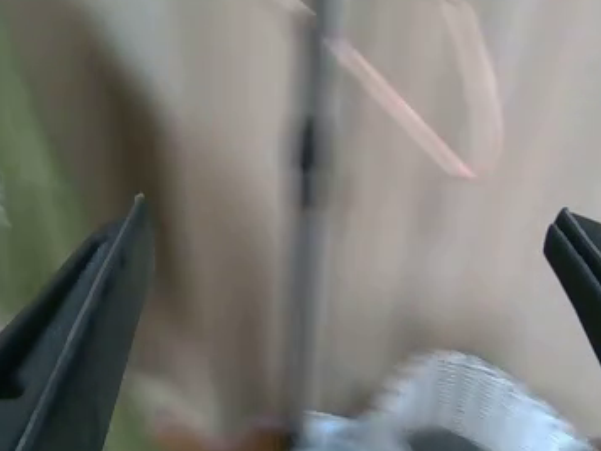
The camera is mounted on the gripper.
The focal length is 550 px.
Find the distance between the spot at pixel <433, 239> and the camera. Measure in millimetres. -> Maybe 802 mm.
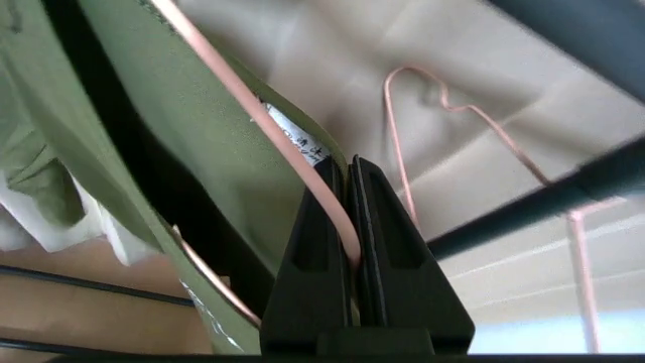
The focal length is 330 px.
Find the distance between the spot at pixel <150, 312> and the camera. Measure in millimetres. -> Maybe 904 mm.
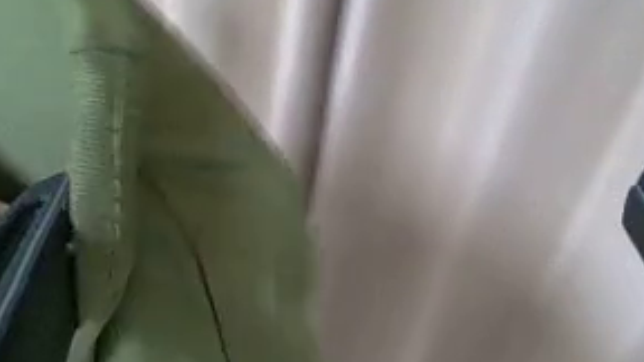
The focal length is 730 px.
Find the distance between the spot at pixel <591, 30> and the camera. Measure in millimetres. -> Maybe 571 mm.
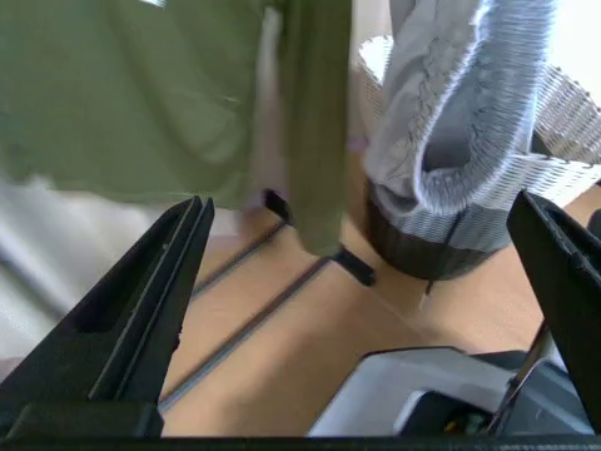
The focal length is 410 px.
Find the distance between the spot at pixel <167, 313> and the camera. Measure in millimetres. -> Maybe 114 mm.
